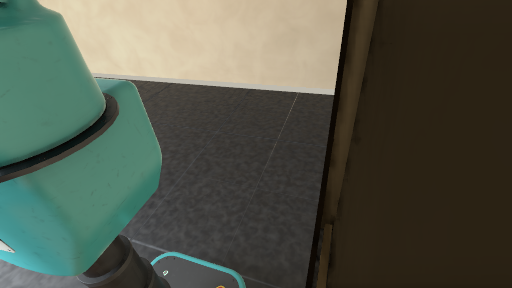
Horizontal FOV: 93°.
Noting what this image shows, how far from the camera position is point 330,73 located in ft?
9.291

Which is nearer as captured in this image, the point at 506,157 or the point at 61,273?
the point at 506,157

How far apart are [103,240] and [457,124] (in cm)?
45.2

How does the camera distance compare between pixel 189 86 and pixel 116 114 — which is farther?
pixel 189 86

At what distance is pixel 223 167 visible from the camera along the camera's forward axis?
195.2 centimetres

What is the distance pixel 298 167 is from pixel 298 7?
1.733 m

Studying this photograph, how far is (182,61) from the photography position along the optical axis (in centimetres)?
338.7

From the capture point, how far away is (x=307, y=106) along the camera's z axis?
2.645 m

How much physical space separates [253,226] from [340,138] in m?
0.791

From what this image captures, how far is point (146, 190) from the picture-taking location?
446 millimetres

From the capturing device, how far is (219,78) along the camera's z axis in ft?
11.012

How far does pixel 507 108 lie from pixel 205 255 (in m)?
1.472

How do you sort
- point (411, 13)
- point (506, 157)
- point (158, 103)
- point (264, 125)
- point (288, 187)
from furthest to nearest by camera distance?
1. point (158, 103)
2. point (264, 125)
3. point (288, 187)
4. point (411, 13)
5. point (506, 157)

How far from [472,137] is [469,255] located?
2.35 inches

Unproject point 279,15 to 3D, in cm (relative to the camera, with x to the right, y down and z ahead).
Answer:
(25.5, -139.2, 264.2)

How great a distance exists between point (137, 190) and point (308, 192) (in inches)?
55.85

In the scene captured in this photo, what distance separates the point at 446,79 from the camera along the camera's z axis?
173mm

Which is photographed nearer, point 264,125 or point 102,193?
point 102,193

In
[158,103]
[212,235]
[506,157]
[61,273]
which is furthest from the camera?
[158,103]

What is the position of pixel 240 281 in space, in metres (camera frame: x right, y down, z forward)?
(-0.065, 0.573, 1.016)

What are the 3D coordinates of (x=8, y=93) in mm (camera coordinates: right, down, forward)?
(-187, -38, 184)

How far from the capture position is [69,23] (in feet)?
11.916

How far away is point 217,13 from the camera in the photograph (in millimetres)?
2843
